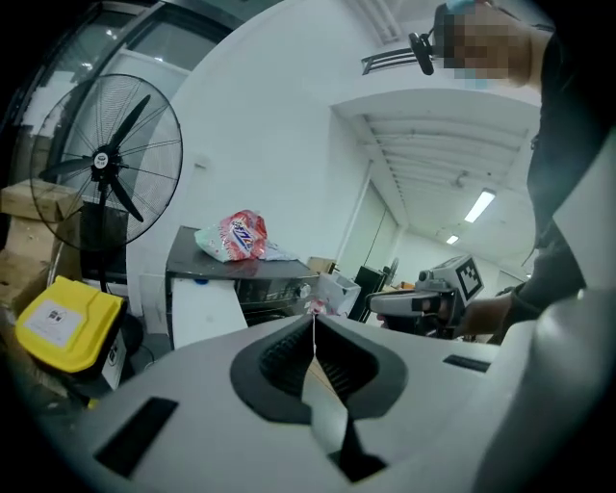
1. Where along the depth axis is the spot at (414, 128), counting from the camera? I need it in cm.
125
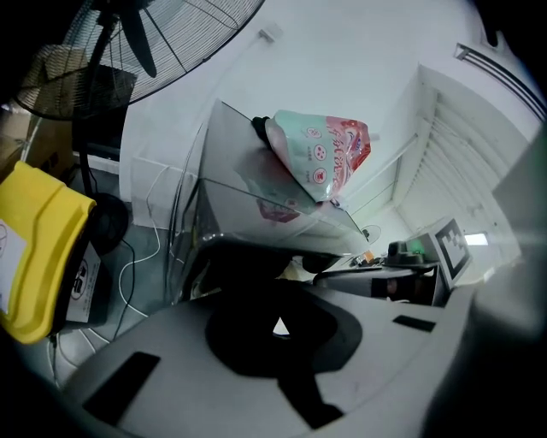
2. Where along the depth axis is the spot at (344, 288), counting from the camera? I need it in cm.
11
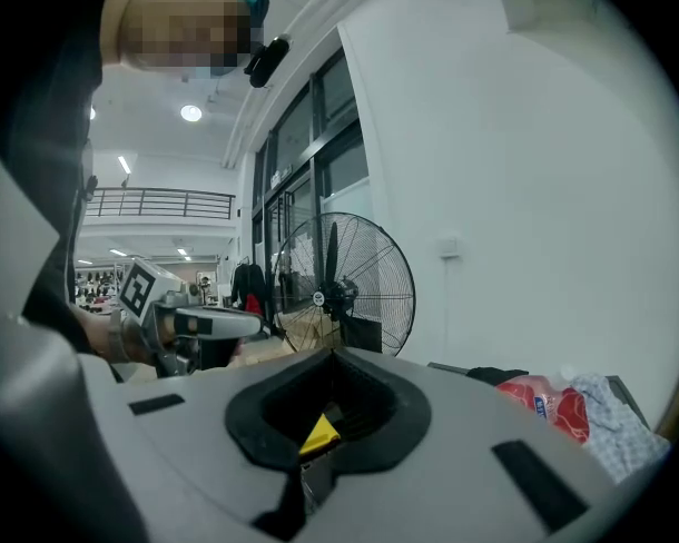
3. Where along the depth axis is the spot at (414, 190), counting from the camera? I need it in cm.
74
